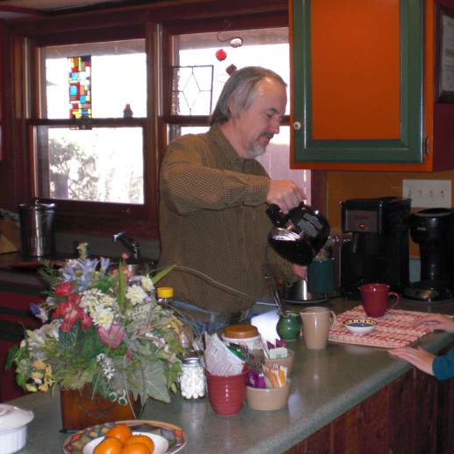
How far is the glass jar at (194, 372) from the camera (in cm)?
160.7
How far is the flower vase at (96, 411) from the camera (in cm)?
142.7
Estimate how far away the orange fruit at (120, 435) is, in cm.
129.2
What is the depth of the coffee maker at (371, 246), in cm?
283.2
